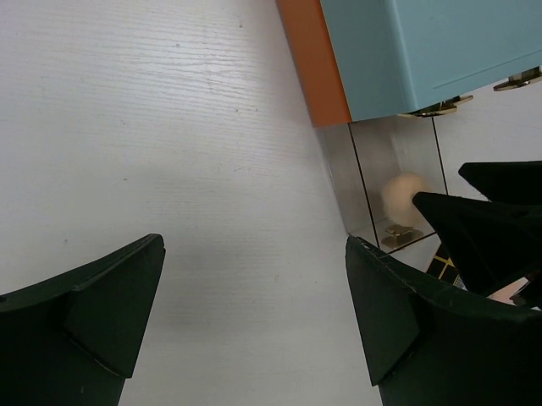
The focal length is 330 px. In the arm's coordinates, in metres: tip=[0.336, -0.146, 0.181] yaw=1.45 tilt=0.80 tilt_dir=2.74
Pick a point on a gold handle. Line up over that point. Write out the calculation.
Gold handle: at (518, 84)
Where the gripper would land: (211, 201)
Offset right in the image: about 0.199 m
Offset up in the image: about 0.091 m
Image right, in the arm's axes = (cos(yaw), sin(yaw)) = (cos(1.45), sin(1.45)) = (0.121, 0.993)
Image up, in the arm's axes = (-sin(yaw), cos(yaw)) = (-0.993, 0.121)
Move = offset right * image right + offset up * image up = 0.199 * (0.121, 0.993) + 0.091 * (-0.993, 0.121) = (-0.066, 0.209) m
Goal = tip + move = (0.336, -0.146) + (-0.066, 0.209) = (0.270, 0.063) m
Distance to move = sqrt((-0.066)^2 + 0.209^2) = 0.219 m
Lined up before the move (within 0.02 m)? 0.219 >= 0.02, so no
